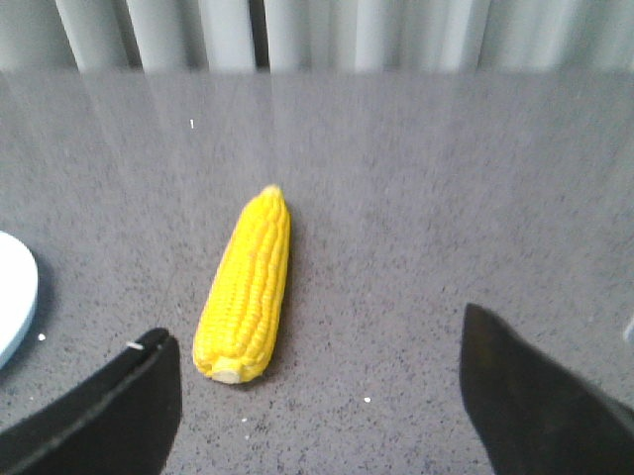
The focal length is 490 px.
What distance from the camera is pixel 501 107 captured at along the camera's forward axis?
22.19 inches

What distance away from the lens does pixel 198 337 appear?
297 millimetres

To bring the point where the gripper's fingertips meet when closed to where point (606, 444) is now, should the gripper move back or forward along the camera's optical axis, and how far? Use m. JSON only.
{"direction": "back", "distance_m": 0.051}

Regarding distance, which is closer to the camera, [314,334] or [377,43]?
[314,334]

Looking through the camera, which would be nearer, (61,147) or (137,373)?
(137,373)

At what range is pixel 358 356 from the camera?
0.330 metres

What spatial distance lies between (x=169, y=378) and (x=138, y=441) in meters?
0.017

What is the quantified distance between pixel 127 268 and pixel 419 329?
0.232m

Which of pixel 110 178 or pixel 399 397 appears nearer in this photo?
pixel 399 397

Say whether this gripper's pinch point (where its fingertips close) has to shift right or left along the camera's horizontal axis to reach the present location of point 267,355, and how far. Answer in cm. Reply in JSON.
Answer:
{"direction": "left", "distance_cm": 3.1}

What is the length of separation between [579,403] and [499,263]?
1.079 feet

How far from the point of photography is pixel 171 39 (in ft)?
2.142

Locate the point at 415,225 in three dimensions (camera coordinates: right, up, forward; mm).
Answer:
(88, 1, 422)

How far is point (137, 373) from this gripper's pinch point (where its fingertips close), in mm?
44

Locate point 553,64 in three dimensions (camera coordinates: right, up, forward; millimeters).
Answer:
(312, 210, 641)

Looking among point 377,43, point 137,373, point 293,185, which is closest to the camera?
point 137,373

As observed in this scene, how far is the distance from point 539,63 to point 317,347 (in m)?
0.519

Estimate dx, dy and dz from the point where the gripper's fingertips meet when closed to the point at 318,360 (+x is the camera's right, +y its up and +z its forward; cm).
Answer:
(0.0, -5.9, 21.2)

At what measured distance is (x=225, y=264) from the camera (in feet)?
1.104

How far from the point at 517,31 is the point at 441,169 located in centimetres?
27.8

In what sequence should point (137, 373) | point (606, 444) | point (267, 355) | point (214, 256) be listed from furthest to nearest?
point (214, 256), point (267, 355), point (137, 373), point (606, 444)

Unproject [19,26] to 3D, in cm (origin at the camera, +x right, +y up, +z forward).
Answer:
(-38.3, 26.0, 63.9)

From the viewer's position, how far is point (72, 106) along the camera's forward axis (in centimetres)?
58.1

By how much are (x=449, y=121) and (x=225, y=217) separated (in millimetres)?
277

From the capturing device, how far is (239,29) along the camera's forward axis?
632mm

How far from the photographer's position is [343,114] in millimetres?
559

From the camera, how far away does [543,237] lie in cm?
40.8
